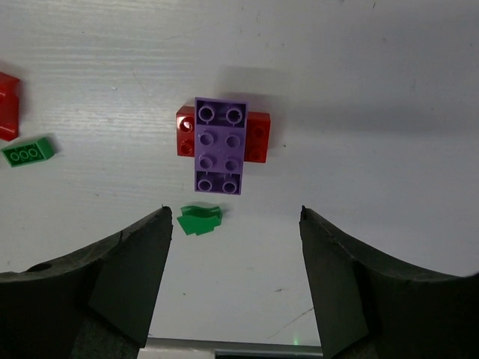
<question>The purple lego @ (220, 120), length end to end?
A. 0.03 m
B. 0.09 m
C. 0.06 m
D. 0.04 m</question>
<answer>C.</answer>
<question>How wide must the gripper open to fit around the purple lego @ (220, 120)?
A. 0.03 m
B. 0.06 m</question>
<answer>A.</answer>
<question>The purple lego @ (220, 120) is how far from the camera?
A. 0.18 m
B. 0.10 m</question>
<answer>A.</answer>
<question>Need depth of the red lego @ (9, 97) from the camera.
A. 0.20 m
B. 0.44 m
C. 0.10 m
D. 0.93 m</question>
<answer>A.</answer>
